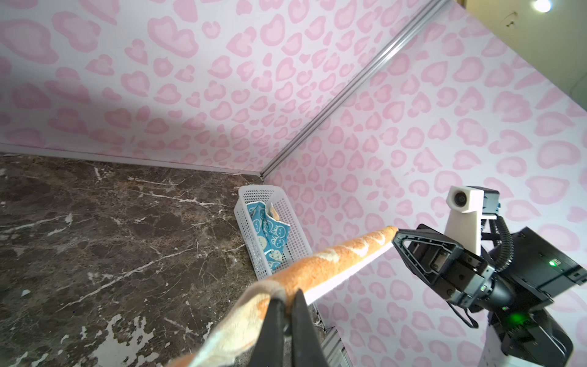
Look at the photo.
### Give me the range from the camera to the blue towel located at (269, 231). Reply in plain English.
About 0.827 metres from the camera.

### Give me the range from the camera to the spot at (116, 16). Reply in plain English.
About 0.380 metres from the camera.

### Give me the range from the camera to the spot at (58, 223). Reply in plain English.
About 0.439 metres from the camera.

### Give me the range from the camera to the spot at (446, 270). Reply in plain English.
About 0.282 metres from the camera.

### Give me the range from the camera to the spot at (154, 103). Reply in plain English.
About 0.544 metres from the camera.

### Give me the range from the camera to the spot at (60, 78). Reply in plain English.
About 0.414 metres from the camera.

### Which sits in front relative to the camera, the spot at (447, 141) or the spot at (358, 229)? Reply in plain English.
The spot at (447, 141) is closer to the camera.

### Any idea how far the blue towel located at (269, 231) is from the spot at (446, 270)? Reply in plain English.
My estimate is 0.619 metres.

